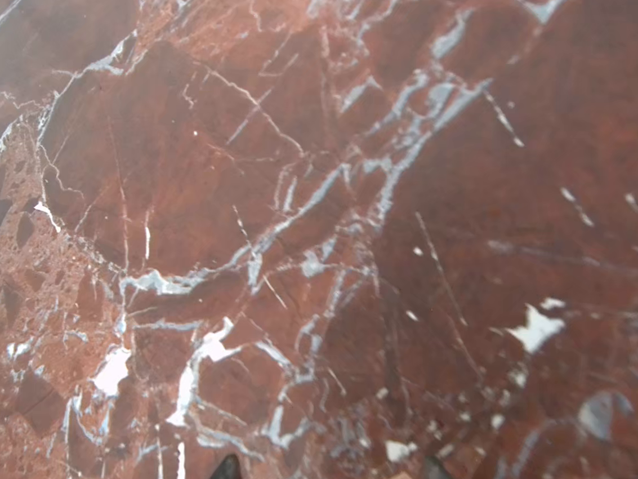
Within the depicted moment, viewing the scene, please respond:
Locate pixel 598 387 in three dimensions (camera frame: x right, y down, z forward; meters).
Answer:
(0.070, 0.035, 0.092)

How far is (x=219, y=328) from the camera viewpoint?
0.462ft

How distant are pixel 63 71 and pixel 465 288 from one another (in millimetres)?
239

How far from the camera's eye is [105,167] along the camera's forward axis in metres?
0.187

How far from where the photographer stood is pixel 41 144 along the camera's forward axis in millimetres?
213

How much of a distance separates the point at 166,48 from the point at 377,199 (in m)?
0.133

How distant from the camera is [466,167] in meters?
0.118

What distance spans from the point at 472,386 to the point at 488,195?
5.2cm

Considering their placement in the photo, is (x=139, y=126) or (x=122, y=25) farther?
(x=122, y=25)

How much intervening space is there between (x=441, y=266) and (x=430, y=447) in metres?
0.048

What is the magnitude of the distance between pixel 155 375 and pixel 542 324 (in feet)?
0.446

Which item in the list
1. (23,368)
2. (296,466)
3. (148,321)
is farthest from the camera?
(23,368)

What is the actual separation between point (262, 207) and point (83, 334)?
100 mm

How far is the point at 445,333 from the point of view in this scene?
10.9 cm

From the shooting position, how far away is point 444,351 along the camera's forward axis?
0.356ft

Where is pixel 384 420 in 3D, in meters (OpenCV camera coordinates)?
(0.020, 0.050, 0.110)

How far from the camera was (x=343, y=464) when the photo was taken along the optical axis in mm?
112

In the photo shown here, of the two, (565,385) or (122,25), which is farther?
(122,25)

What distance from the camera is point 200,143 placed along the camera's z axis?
165 millimetres

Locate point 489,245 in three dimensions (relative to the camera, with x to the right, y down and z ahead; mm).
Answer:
(50, 2, 110)

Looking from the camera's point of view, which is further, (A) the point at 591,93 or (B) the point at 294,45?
(B) the point at 294,45

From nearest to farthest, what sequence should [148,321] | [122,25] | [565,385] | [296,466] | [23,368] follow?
[565,385] < [296,466] < [148,321] < [23,368] < [122,25]

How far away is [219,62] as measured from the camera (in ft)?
0.563
